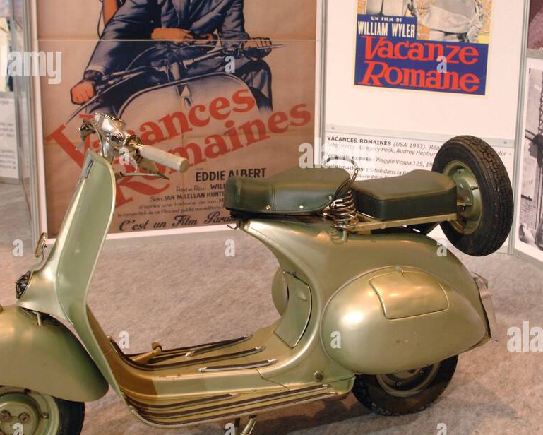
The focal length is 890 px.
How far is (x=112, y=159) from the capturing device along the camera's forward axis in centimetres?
252

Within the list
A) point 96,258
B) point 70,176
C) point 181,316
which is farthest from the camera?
point 70,176

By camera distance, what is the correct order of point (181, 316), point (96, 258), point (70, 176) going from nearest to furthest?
point (96, 258), point (181, 316), point (70, 176)

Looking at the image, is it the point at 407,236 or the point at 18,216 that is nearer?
the point at 407,236

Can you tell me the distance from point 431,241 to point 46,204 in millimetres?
2366

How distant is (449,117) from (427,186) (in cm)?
171

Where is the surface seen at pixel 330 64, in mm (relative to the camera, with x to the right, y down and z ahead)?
(311, -802, 4651)

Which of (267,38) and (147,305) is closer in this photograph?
(147,305)

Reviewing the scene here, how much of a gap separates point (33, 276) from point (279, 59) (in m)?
2.49

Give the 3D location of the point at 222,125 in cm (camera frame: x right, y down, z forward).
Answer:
(-26, -48, 469)

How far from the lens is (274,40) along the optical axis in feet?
15.3

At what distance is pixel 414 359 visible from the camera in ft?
8.84

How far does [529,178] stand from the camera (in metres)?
4.38

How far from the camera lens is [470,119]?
14.5 ft

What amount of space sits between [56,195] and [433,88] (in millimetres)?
1973

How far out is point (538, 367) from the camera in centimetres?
338

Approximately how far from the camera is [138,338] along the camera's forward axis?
3598 millimetres

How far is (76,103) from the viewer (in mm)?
4477

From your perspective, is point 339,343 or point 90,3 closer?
point 339,343

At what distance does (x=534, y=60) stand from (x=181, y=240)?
204 centimetres

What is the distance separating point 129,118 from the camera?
14.9ft

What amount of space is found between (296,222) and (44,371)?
830mm

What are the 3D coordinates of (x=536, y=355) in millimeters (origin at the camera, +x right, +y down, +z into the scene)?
(1050, 547, 3486)
